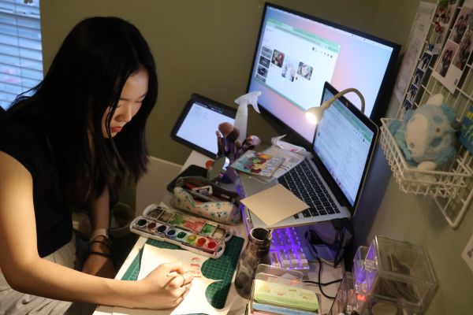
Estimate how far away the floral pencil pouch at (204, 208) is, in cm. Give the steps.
Edge pixels: (173, 191), (241, 215)
Real span: about 23.1 cm
Span in the image = sqrt((241 - 173)^2 + (215 - 191)^2) = 72 px
Focal length: about 340 px
Depth = focal length * real span / span in the image = 340 * 23.1 / 72 = 109.1 cm
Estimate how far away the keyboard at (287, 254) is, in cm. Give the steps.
Edge pixels: (290, 227), (290, 269)
Real span: about 11.9 cm
Span in the image = 269 - 227 = 42 px
Depth = focal length * real span / span in the image = 340 * 11.9 / 42 = 96.3 cm
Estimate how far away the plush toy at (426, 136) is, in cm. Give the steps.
Edge pixels: (398, 146), (455, 112)
Real span: about 11.0 cm
Span in the image = sqrt((455 - 398)^2 + (146 - 112)^2) = 66 px
Depth = focal length * real span / span in the image = 340 * 11.0 / 66 = 56.7 cm
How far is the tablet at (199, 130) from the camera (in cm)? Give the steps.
Edge pixels: (216, 101), (192, 149)
Real span: about 24.1 cm
Span in the image = sqrt((216 - 192)^2 + (149 - 101)^2) = 54 px
Depth = focal length * real span / span in the image = 340 * 24.1 / 54 = 151.7 cm
